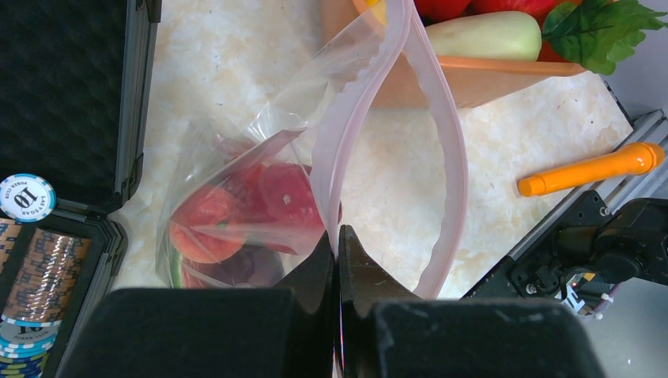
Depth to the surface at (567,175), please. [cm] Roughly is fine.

46

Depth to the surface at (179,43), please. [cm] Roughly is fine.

38

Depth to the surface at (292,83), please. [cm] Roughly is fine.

40

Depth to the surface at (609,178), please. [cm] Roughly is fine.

51

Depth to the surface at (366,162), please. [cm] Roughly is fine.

42

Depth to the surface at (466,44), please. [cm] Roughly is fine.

30

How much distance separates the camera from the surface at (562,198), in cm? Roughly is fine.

49

